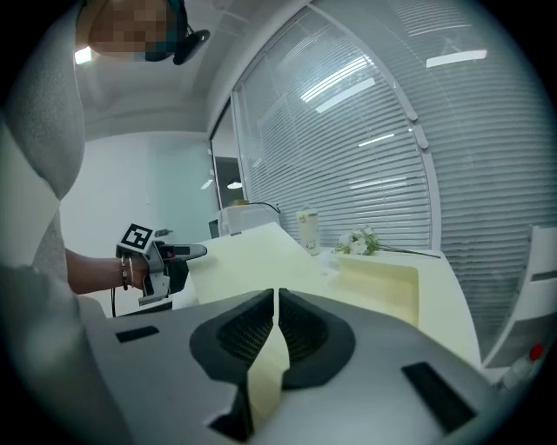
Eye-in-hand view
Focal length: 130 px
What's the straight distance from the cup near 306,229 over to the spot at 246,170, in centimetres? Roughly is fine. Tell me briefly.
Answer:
Straight line: 78 centimetres.
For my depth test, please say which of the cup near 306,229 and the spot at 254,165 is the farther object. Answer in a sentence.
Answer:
It's the spot at 254,165.
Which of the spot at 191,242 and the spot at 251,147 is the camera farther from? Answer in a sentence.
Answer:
The more distant is the spot at 191,242.
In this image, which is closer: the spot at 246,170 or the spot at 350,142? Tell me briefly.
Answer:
The spot at 350,142.
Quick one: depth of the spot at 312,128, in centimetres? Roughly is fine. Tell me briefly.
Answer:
Somewhere near 53 centimetres.
